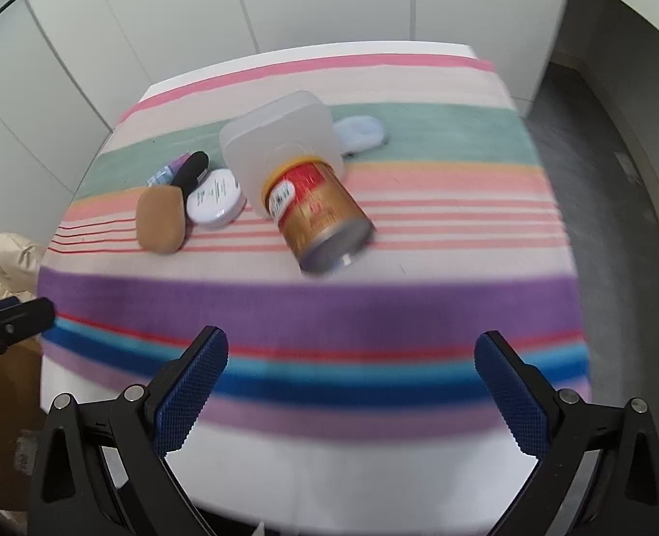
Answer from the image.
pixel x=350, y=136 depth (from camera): 24cm
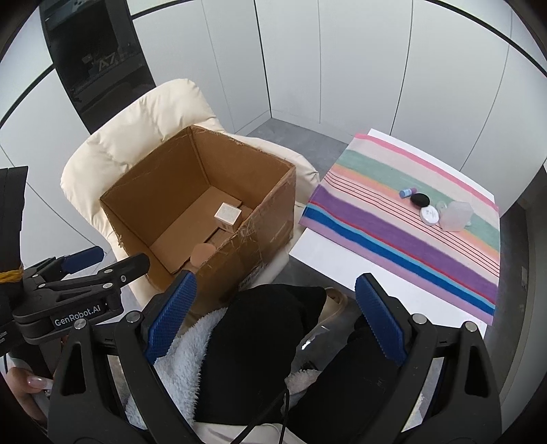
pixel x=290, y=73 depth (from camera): 111cm
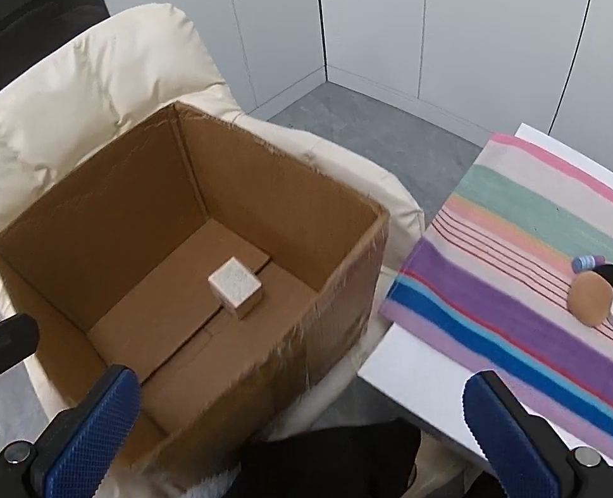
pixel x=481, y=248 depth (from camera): 47cm
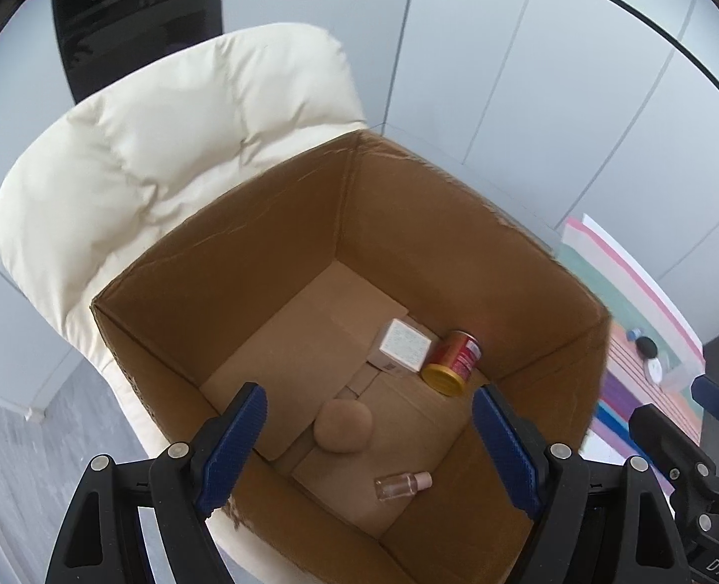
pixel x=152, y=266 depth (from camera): 17cm
